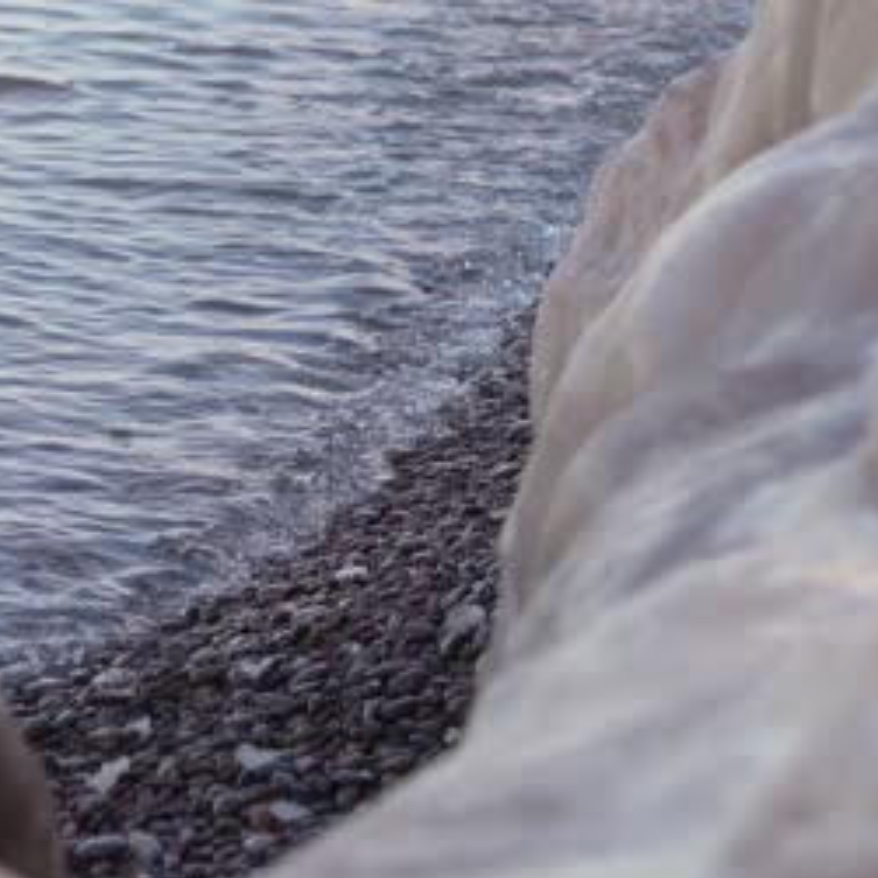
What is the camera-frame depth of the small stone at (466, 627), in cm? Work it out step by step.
Opposite edges: (463, 604), (463, 654)
Physical span across the line of sight ≈ 11.3 cm
Apparent span = 654 - 604 = 50 px
Focal length ≈ 2950 px
Depth = focal length * physical span / apparent span = 2950 * 11.3 / 50 = 666.7 cm
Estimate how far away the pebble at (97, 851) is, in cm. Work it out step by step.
Opposite edges: (71, 852), (130, 844)
Physical span across the line of sight ≈ 11.6 cm
Apparent span = sqrt((130 - 71)^2 + (852 - 844)^2) = 60 px
Depth = focal length * physical span / apparent span = 2950 * 11.6 / 60 = 570.3 cm
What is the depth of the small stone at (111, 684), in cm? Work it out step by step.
Opposite edges: (86, 687), (136, 686)
Physical span across the line of sight ≈ 11.6 cm
Apparent span = sqrt((136 - 86)^2 + (687 - 686)^2) = 50 px
Depth = focal length * physical span / apparent span = 2950 * 11.6 / 50 = 684.4 cm
